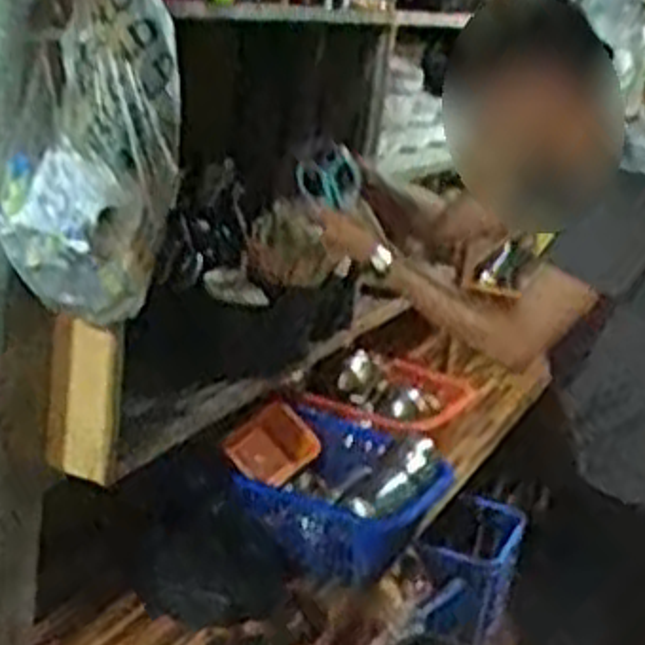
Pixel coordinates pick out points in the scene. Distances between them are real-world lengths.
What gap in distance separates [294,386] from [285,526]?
40.4 cm

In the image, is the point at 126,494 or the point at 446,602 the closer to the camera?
the point at 126,494

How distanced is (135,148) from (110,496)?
77.1 centimetres

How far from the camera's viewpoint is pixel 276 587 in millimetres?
2006

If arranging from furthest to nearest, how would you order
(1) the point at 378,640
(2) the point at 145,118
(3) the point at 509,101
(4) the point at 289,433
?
(1) the point at 378,640 → (4) the point at 289,433 → (3) the point at 509,101 → (2) the point at 145,118

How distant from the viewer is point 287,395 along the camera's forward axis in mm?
2369

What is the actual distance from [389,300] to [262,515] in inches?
21.56

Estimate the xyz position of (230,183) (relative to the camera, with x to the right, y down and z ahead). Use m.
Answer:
(-0.168, -0.255, 2.189)

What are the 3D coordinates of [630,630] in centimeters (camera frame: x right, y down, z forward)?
(50.8, 51.0, 202.7)

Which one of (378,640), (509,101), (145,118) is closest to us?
(145,118)

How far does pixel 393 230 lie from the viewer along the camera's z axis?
92.69 inches

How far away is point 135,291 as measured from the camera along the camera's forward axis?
1.404 meters

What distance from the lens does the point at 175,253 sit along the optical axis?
198.9 cm

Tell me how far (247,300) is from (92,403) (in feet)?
1.683

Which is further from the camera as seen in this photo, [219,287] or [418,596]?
[418,596]

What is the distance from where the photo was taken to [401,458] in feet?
6.962

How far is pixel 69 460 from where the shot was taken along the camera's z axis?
158.2 centimetres

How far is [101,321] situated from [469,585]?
151.7 cm

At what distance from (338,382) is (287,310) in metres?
0.421

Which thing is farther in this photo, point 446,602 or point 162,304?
point 446,602

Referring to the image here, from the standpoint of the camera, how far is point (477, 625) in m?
2.487

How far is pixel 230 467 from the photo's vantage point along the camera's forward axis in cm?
203.4

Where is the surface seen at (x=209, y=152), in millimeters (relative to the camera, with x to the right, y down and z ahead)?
(-199, -300, 2113)
